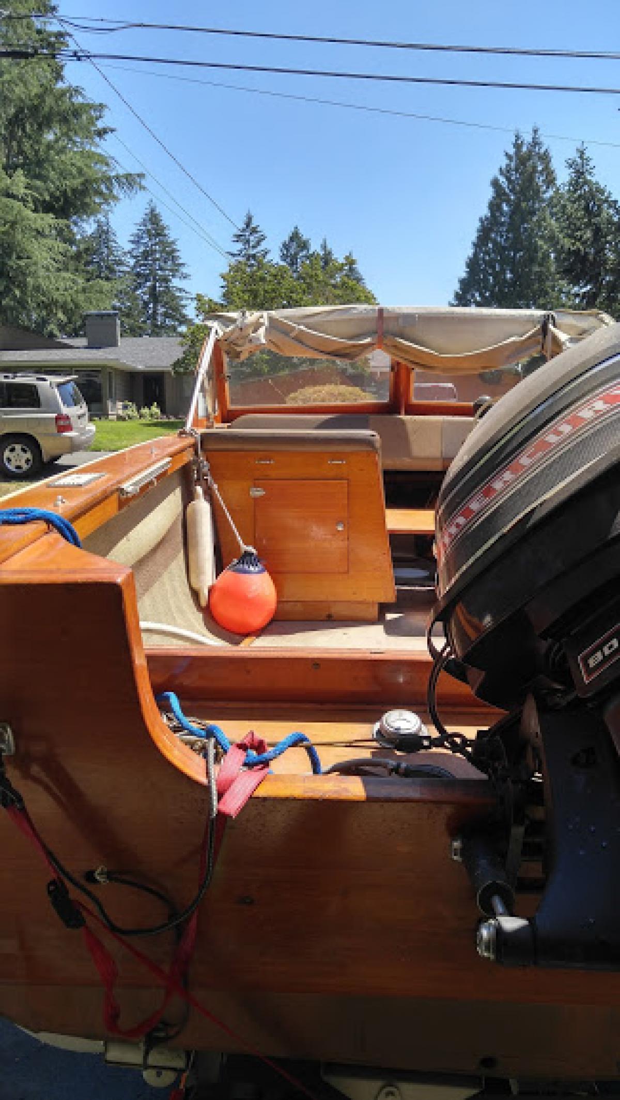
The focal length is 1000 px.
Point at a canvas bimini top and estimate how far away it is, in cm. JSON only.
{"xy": [408, 334], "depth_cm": 482.3}
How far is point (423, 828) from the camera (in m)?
2.127
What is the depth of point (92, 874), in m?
2.165
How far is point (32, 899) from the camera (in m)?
2.188
